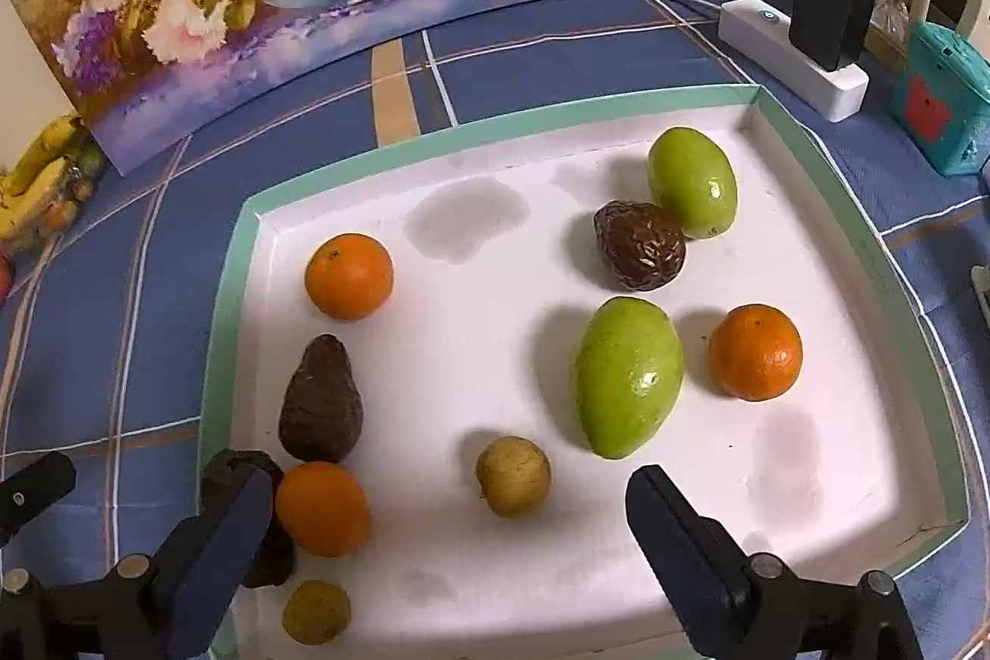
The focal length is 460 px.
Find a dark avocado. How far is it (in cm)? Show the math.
Pixel: (322, 401)
Endpoints: (286, 390), (362, 409)
Apparent span = √((362 - 286)² + (409 - 390)²) = 78 px
Real span ≈ 3.0 cm
Distance from the camera = focal length × real span / apparent span = 460 × 3.0 / 78 = 17.7 cm
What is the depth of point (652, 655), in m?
0.112
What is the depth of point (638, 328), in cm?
13.4
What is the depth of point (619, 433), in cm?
13.3
